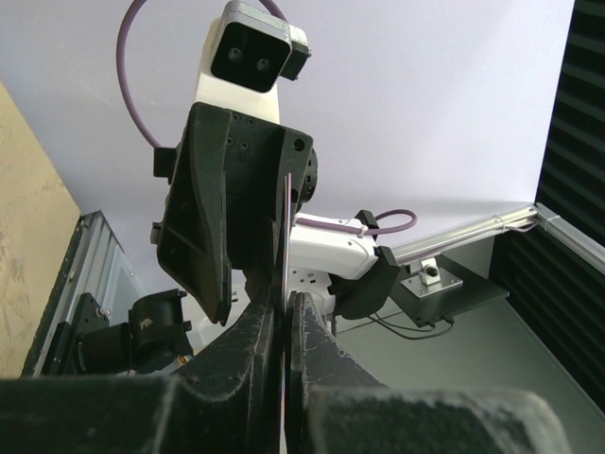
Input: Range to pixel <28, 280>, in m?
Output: About 0.482 metres.
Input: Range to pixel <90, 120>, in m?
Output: About 0.655 metres.
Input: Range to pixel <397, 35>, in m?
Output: About 0.672 metres.
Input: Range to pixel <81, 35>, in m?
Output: About 0.591 metres.
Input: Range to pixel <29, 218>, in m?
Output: About 0.518 metres.
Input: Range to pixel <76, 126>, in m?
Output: About 0.653 metres.
